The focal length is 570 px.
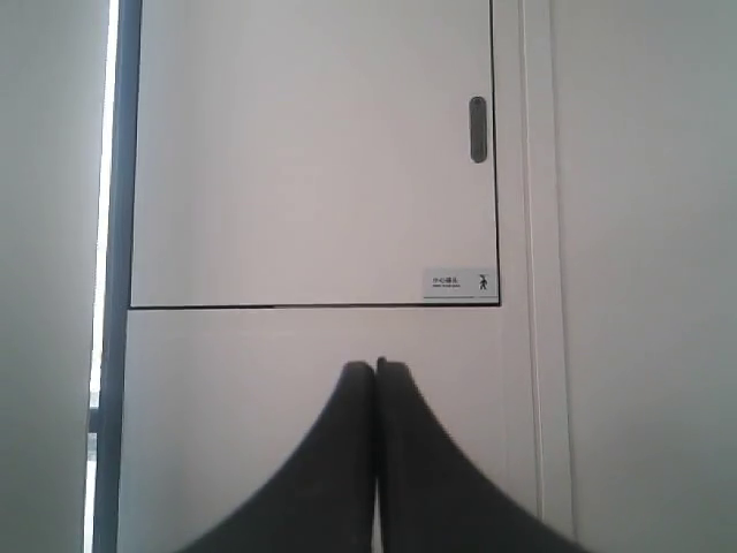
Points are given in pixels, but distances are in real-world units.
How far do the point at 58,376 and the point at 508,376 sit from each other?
861mm

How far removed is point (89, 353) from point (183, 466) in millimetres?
282

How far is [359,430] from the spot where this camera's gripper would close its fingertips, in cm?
3.2

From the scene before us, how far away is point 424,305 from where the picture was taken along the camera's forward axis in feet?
3.688

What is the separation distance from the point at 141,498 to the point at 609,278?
38.80 inches

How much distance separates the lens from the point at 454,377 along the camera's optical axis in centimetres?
109.5

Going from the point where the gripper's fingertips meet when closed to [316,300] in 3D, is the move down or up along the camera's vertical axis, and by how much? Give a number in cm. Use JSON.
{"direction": "down", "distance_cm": 6.5}

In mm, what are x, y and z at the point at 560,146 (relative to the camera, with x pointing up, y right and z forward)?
(209, 389, 1144)

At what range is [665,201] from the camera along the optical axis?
112.1 centimetres

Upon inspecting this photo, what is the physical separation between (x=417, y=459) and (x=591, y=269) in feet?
3.664

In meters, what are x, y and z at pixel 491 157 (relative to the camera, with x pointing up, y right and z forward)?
(0.191, 0.254, 1.158)

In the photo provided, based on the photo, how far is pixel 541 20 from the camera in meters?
1.174

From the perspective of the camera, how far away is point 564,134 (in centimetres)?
114.7

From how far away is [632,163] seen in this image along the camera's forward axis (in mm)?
1133

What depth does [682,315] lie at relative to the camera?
1096 mm

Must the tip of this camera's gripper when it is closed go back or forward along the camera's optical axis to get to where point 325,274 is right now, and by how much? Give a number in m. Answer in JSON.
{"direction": "forward", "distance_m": 1.008}

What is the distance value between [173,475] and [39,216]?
0.570 m

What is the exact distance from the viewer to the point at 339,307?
1.123 m

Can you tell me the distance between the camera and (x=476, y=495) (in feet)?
0.234

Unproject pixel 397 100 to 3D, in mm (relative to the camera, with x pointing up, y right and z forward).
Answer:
(311, 64, 1176)

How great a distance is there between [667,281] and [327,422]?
1170mm

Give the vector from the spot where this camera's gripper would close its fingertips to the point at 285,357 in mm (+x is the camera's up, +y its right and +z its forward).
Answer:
(-176, -161, 988)
